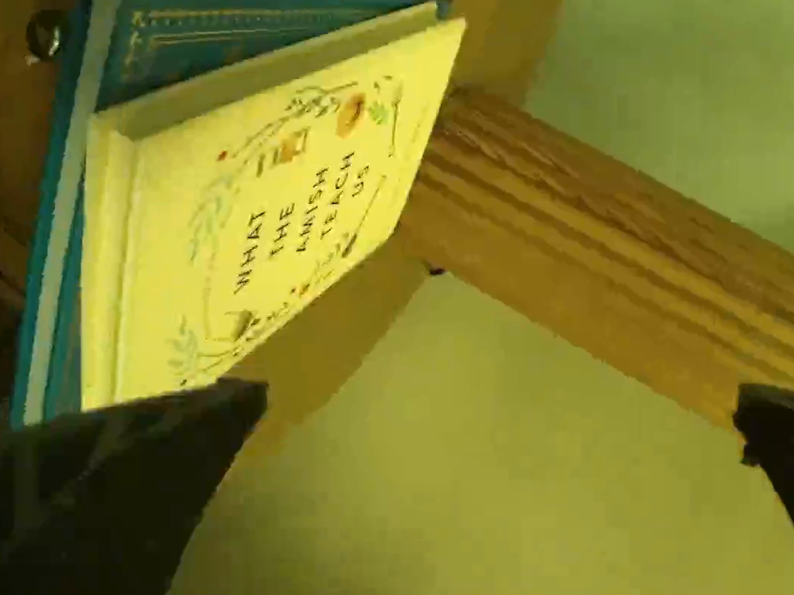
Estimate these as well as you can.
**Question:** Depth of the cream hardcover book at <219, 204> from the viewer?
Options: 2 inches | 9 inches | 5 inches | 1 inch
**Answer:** 9 inches

